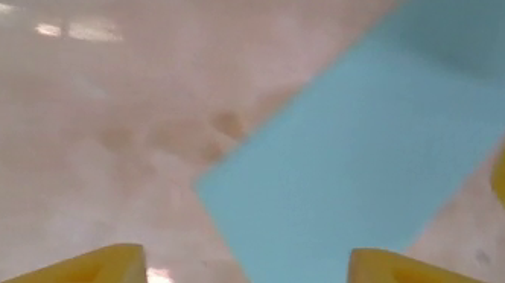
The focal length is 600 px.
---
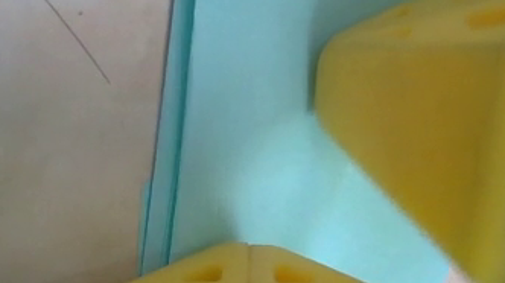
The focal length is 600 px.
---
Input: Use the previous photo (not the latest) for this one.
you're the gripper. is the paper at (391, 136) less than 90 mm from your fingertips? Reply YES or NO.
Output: NO
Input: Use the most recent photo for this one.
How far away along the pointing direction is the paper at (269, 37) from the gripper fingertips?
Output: 17 mm
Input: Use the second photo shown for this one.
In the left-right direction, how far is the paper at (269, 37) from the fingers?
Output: 3 mm to the right
